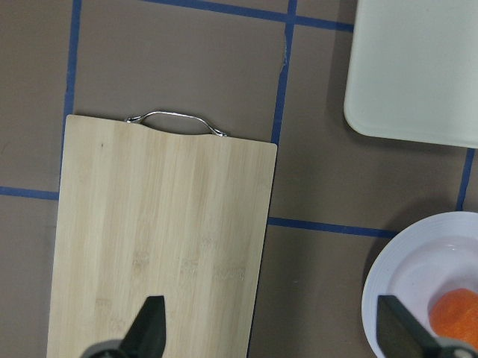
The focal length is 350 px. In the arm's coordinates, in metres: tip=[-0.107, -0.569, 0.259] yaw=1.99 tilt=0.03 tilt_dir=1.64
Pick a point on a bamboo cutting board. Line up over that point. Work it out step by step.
Bamboo cutting board: at (163, 210)
Going straight down, the gripper lands at: (246, 204)
Gap right in the image ≈ -0.096 m
Gap up in the image ≈ -0.005 m
Image right, in the arm's axes = (cos(yaw), sin(yaw)) = (cos(1.99), sin(1.99)) = (-0.407, 0.913)
Image up, in the arm's axes = (-sin(yaw), cos(yaw)) = (-0.913, -0.407)
Move = gap right × image right + gap up × image up = -0.096 × (-0.407, 0.913) + (-0.005) × (-0.913, -0.407) = (0.044, -0.086) m
Target = tip + move = (-0.107, -0.569) + (0.044, -0.086) = (-0.063, -0.655) m
Distance to move = √(0.044² + (-0.086)²) = 0.097 m
Already lined up (within 0.02 m)? 0.097 ≥ 0.02, so no
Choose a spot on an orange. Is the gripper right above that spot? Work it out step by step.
Orange: at (453, 315)
Going straight down, the gripper lands at: (246, 204)
Gap right in the image ≈ 0.244 m
Gap up in the image ≈ -0.132 m
Image right, in the arm's axes = (cos(yaw), sin(yaw)) = (cos(1.99), sin(1.99)) = (-0.407, 0.913)
Image up, in the arm's axes = (-sin(yaw), cos(yaw)) = (-0.913, -0.407)
Move = gap right × image right + gap up × image up = 0.244 × (-0.407, 0.913) + (-0.132) × (-0.913, -0.407) = (0.021, 0.276) m
Target = tip + move = (-0.107, -0.569) + (0.021, 0.276) = (-0.086, -0.293) m
Distance to move = √(0.021² + 0.276²) = 0.277 m
Lined up (within 0.02 m)? 0.277 ≥ 0.02, so no
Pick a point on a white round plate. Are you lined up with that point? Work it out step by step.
White round plate: at (430, 260)
Going straight down, the gripper lands at: (246, 204)
Gap right in the image ≈ 0.227 m
Gap up in the image ≈ -0.074 m
Image right, in the arm's axes = (cos(yaw), sin(yaw)) = (cos(1.99), sin(1.99)) = (-0.407, 0.913)
Image up, in the arm's axes = (-sin(yaw), cos(yaw)) = (-0.913, -0.407)
Move = gap right × image right + gap up × image up = 0.227 × (-0.407, 0.913) + (-0.074) × (-0.913, -0.407) = (-0.025, 0.237) m
Target = tip + move = (-0.107, -0.569) + (-0.025, 0.237) = (-0.132, -0.332) m
Distance to move = √((-0.025)² + 0.237²) = 0.238 m
Lined up (within 0.02 m)? 0.238 ≥ 0.02, so no
